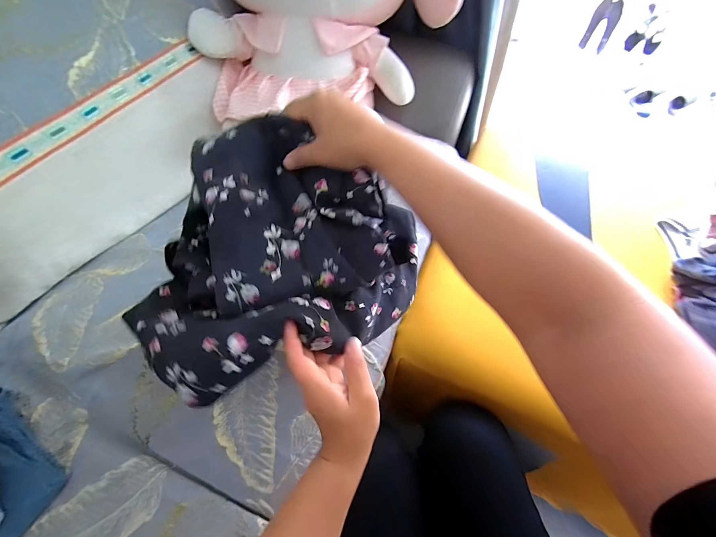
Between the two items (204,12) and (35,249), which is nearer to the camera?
(35,249)

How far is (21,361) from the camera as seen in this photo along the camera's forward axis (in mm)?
460

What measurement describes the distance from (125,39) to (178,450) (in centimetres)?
71.4

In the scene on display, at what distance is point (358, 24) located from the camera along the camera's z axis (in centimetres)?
64.4

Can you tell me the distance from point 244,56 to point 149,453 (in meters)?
0.77

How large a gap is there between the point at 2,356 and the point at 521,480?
79.9 centimetres

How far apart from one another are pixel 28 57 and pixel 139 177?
214mm

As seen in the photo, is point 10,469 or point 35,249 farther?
point 35,249

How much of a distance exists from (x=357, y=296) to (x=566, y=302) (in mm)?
191

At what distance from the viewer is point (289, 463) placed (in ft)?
1.26

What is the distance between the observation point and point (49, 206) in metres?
0.47

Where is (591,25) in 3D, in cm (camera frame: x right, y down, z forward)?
(143.5, -148.9, 187.4)

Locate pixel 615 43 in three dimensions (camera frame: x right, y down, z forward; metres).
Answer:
(1.513, -1.317, 1.791)

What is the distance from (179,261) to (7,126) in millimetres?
408

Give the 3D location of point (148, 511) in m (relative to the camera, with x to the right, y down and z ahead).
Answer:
(-0.242, 0.281, 0.353)

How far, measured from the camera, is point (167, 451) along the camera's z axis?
396 millimetres

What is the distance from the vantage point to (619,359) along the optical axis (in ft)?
0.62

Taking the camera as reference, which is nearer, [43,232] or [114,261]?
[43,232]

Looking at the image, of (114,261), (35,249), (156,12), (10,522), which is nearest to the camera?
(10,522)

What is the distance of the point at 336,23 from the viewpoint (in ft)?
2.02

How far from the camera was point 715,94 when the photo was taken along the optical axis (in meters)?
1.46

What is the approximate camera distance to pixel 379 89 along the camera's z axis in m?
0.75

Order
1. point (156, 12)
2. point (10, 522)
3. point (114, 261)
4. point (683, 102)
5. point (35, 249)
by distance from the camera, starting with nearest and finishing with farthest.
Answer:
point (10, 522), point (35, 249), point (114, 261), point (156, 12), point (683, 102)
